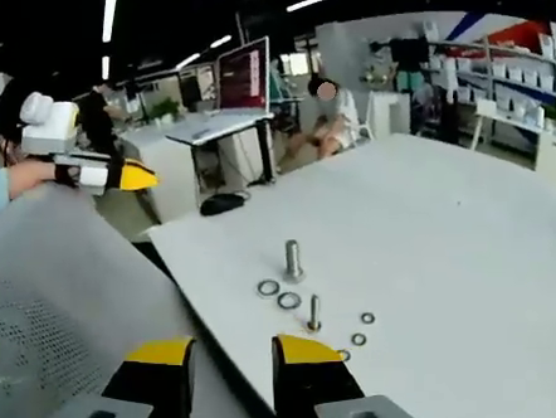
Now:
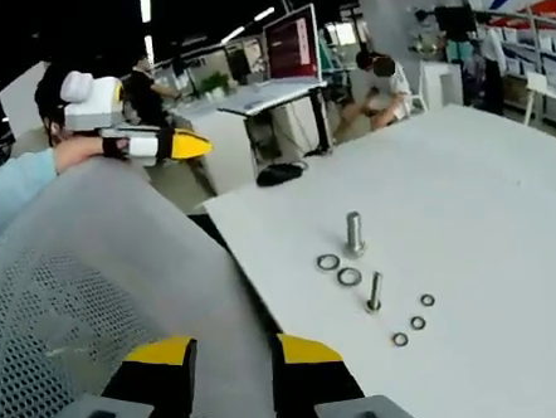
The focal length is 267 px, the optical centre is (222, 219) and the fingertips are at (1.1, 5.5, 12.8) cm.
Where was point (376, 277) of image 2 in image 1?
[314, 300]
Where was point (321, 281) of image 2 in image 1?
[261, 305]
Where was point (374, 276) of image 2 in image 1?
[312, 299]
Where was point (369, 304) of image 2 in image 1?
[309, 325]
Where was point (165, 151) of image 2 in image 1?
[113, 181]
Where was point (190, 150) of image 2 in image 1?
[137, 182]
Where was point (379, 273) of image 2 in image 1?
[316, 296]
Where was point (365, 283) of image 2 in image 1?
[304, 306]
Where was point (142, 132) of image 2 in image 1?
[93, 161]
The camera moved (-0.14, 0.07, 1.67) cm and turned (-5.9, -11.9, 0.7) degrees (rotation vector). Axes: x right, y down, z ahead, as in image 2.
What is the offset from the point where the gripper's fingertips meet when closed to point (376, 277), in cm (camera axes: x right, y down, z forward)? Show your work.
In image 1: (314, 300)
Lens distortion: too large to triangulate
Depth by eye ≈ 23.7 cm
Right of the camera ≈ 15.9 cm
Down from the camera ≈ 6.0 cm
Offset = (right, down, depth) − fingertips = (15.9, 6.0, 23.7) − (1.1, 5.5, 12.8) = (14.8, 0.5, 10.9) cm
Between the fingers? no
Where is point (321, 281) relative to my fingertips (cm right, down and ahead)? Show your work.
In image 1: (261, 305)
Lens distortion: small
With the camera's turn undone = (261, 305) rotated by (5.9, 11.9, -0.7) degrees = (319, 278)
Disparity in y = 278 − 281 = -3 px, too small to triangulate
Depth by eye ≈ 33.4 cm
Right of the camera ≈ 13.3 cm
Down from the camera ≈ 8.4 cm
Offset = (right, down, depth) − fingertips = (13.3, 8.4, 33.4) − (1.1, 5.5, 12.8) = (12.2, 2.9, 20.6) cm
Between the fingers? no
